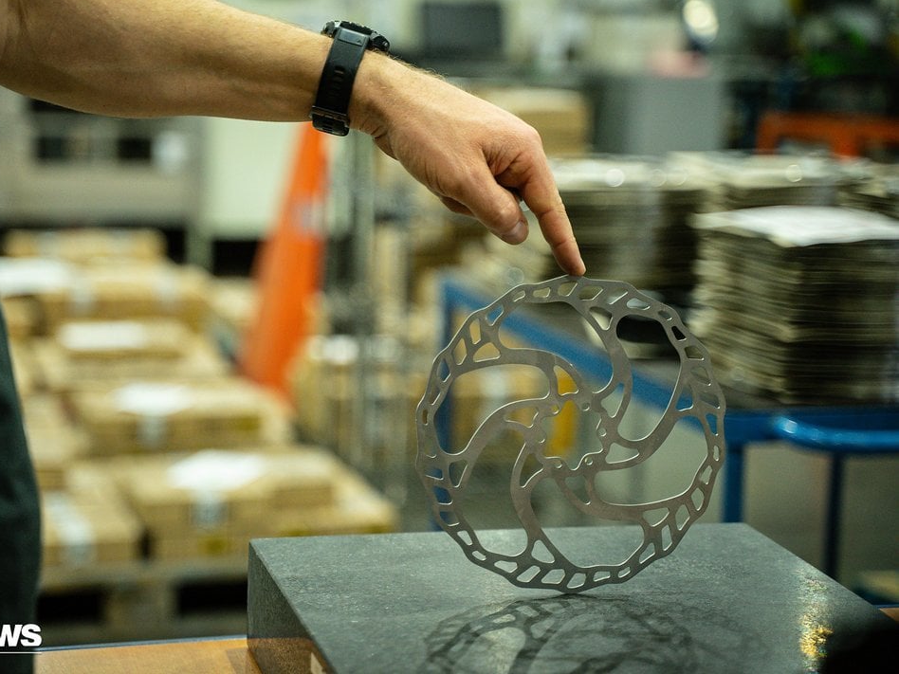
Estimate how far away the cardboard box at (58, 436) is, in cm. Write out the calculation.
Opposite edges: (35, 393), (60, 487)
Physical span ≈ 25.2 cm
Span in the image = √((60 - 35)² + (487 - 393)²) = 97 px
Focal length ≈ 1320 px
Distance = focal length × physical span / span in the image = 1320 × 25.2 / 97 = 342.9 cm
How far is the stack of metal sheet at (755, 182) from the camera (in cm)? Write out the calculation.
Opposite edges: (668, 160), (835, 160)
Physical span ≈ 32.6 cm
Span in the image = 835 - 668 = 167 px
Distance = focal length × physical span / span in the image = 1320 × 32.6 / 167 = 257.7 cm
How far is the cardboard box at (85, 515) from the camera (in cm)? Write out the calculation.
Opposite edges: (86, 464), (86, 566)
Physical span ≈ 23.6 cm
Span in the image = 566 - 464 = 102 px
Distance = focal length × physical span / span in the image = 1320 × 23.6 / 102 = 305.4 cm
